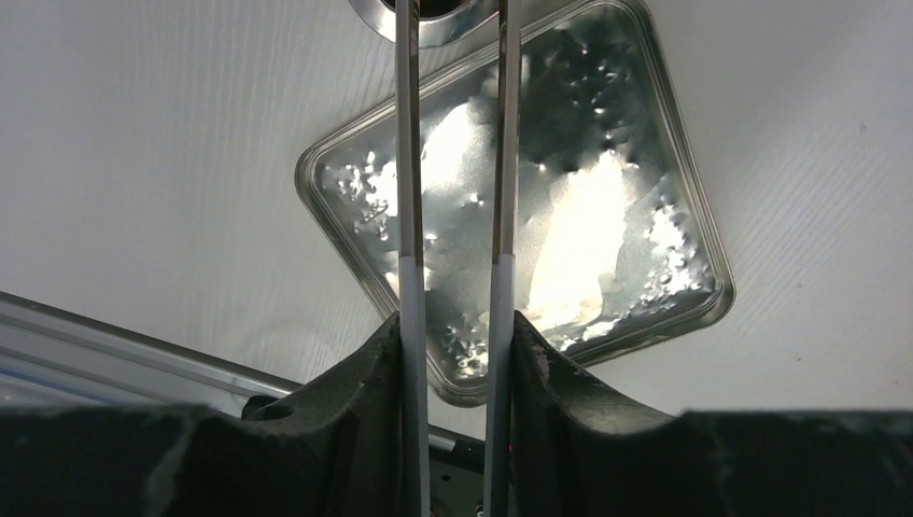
Operator: teleop check: sideways distance from claw to the small shiny dimpled tray at pixel (668, 215) in cm? Use signs: + is right.
Robot: 10.9
Operator: How far ahead of the fingertips is the small shiny dimpled tray at pixel (668, 215), measured along the gripper's pointing direction in cm?
Robot: 9.0
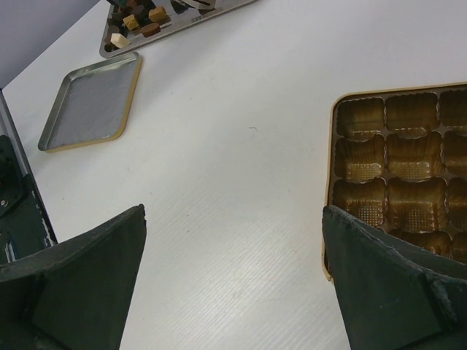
Operator: teleop check: sideways distance from claw to the gold tin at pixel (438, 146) in cm? Count right as positive.
Robot: 17.0
Operator: How far ahead of the fingertips is the gold tin, measured along the gripper's pointing direction in cm?
Robot: 10.3
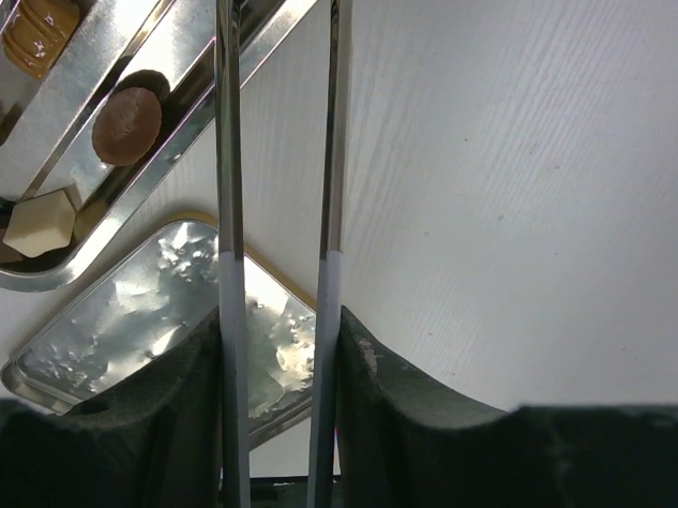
Operator: teleop check: sideways distance from claw to the chocolate at pixel (40, 222) in cm? Positive means right.
Robot: -11.2
Operator: How far ahead of the fingertips is the chocolate at pixel (40, 222), measured along the gripper's pointing direction in cm?
Robot: 6.7
